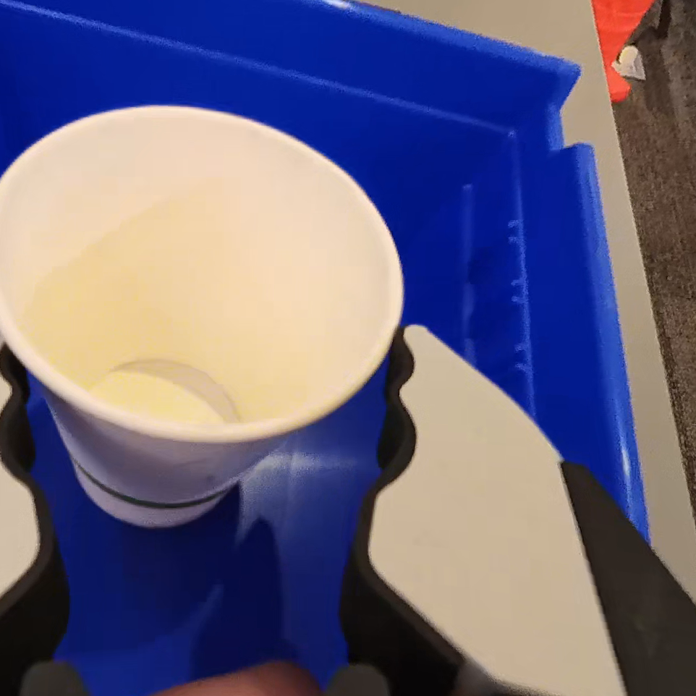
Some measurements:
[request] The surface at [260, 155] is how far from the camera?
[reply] 0.149 m
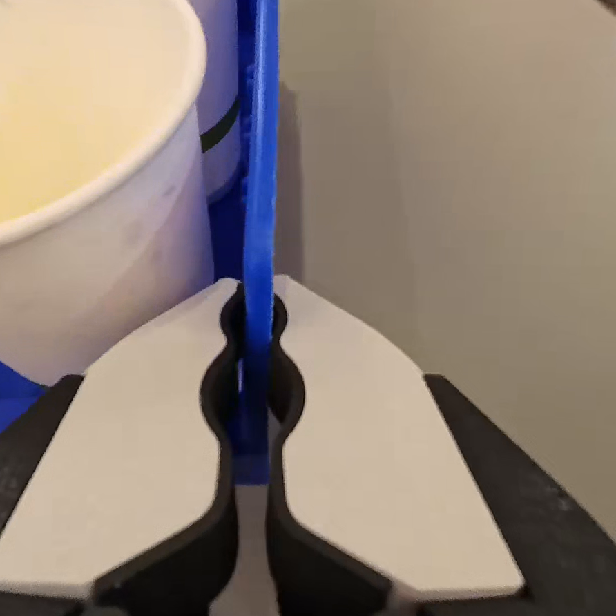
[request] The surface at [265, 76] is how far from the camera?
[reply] 0.135 m
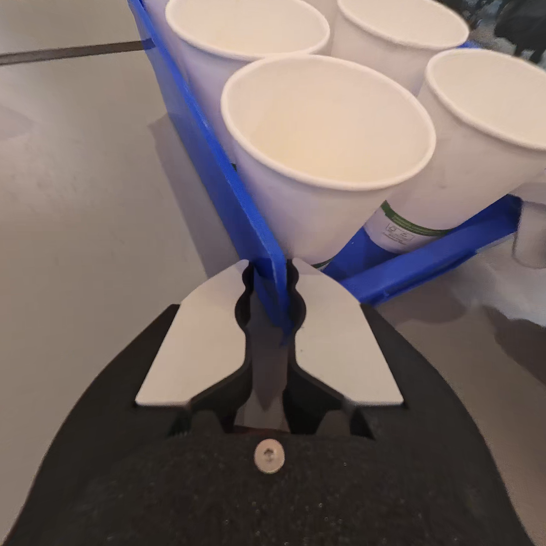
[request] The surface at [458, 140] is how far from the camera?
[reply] 0.124 m
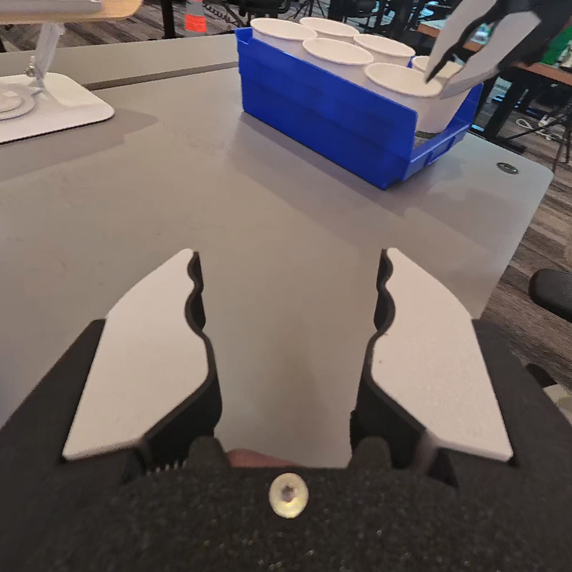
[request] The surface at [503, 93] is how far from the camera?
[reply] 3.193 m
